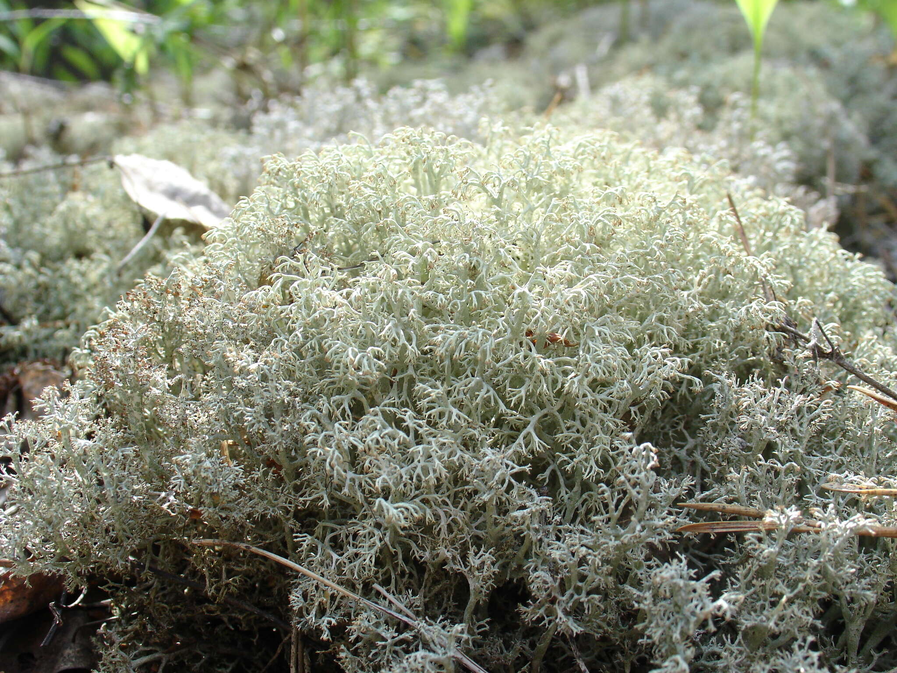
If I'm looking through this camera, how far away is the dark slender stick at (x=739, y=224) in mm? 188
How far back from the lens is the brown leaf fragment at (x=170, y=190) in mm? 230
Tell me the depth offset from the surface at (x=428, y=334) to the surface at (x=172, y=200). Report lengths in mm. 66
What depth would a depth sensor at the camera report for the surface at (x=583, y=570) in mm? 147
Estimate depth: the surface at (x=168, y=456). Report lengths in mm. 161
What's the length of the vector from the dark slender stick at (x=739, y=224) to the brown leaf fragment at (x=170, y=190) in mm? 132
